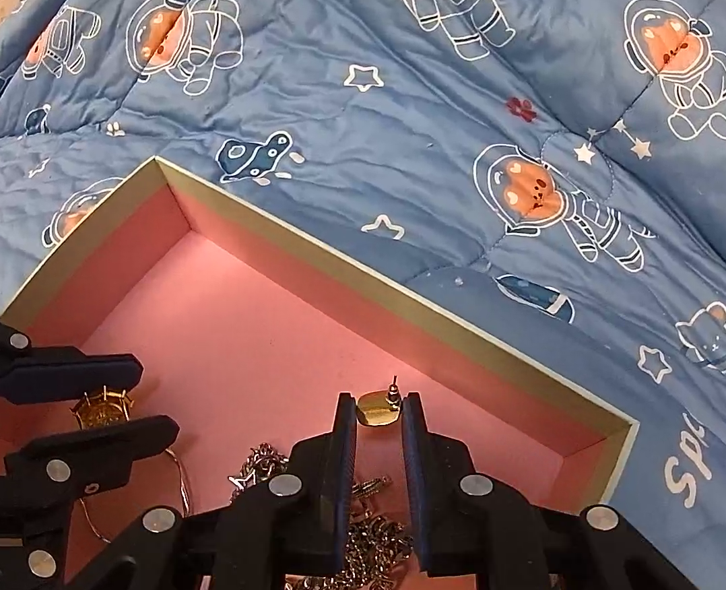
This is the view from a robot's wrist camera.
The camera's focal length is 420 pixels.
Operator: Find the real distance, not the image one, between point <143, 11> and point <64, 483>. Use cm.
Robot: I get 32.6 centimetres.
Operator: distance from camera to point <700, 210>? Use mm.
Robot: 193 millimetres from the camera.
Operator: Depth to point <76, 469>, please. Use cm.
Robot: That's 8.7 centimetres.
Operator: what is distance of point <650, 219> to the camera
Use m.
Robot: Its depth is about 0.221 metres.
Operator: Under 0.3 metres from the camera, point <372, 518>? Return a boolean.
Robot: true
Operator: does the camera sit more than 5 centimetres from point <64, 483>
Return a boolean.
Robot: true
